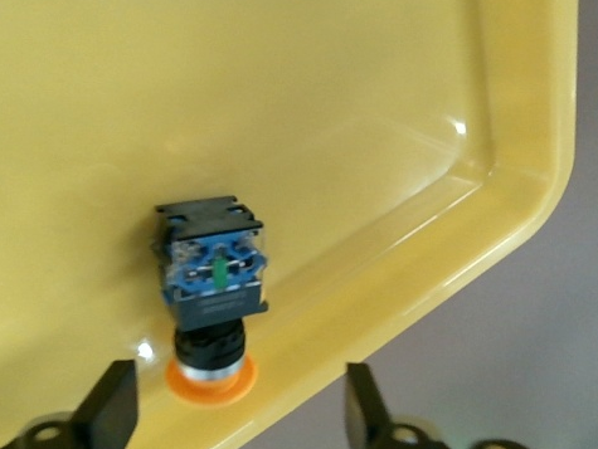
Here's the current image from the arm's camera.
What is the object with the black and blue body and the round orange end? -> A push-button switch
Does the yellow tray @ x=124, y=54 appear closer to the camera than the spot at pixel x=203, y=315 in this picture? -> yes
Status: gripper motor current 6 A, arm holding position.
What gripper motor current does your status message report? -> 6 A
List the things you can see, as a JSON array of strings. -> ["yellow tray", "push-button switch with an orange cap", "black gripper fingers", "grey surface"]
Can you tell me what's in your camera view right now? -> A push-button switch with an orange cap lies in a shiny yellow tray on a grey surface, with my two black gripper fingers showing at the bottom edge.
